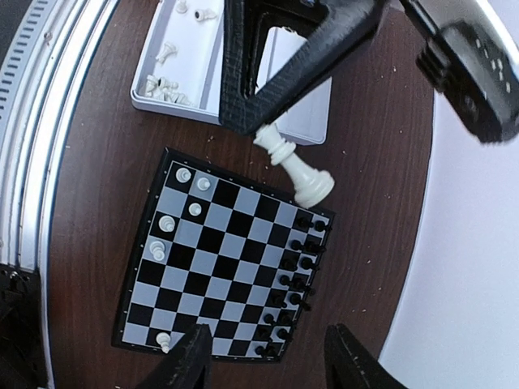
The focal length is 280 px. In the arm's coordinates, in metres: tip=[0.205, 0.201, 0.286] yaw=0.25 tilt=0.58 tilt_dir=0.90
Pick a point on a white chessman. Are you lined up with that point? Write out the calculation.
White chessman: pixel (314, 184)
Going straight down, the gripper lands at: (169, 226)
Error right in the image ≈ 0.033 m
Error up in the image ≈ 0.057 m
Image right, in the arm's axes = (cos(yaw), sin(yaw)) = (cos(0.25), sin(0.25)) = (0.969, 0.247)
Image up, in the arm's axes = (-sin(yaw), cos(yaw)) = (-0.247, 0.969)
Move = error right × image right + error up × image up = 0.033 × (0.969, 0.247) + 0.057 × (-0.247, 0.969) = (0.018, 0.063) m
Target = tip + move = (0.205, 0.201) + (0.018, 0.063) = (0.223, 0.264) m
Length of the move = √(0.018² + 0.063²) = 0.066 m
Lined up (within 0.02 m)? 0.066 ≥ 0.02, so no
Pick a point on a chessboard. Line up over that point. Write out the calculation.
Chessboard: pixel (225, 255)
Going straight down, the gripper lands at: (169, 226)
Error right in the image ≈ 0.073 m
Error up in the image ≈ -0.046 m
Image right, in the arm's axes = (cos(yaw), sin(yaw)) = (cos(0.25), sin(0.25)) = (0.969, 0.247)
Image up, in the arm's axes = (-sin(yaw), cos(yaw)) = (-0.247, 0.969)
Move = error right × image right + error up × image up = 0.073 × (0.969, 0.247) + (-0.046) × (-0.247, 0.969) = (0.082, -0.027) m
Target = tip + move = (0.205, 0.201) + (0.082, -0.027) = (0.287, 0.174) m
Length of the move = √(0.082² + (-0.027)²) = 0.086 m
Already lined up (within 0.02 m)? 0.086 ≥ 0.02, so no
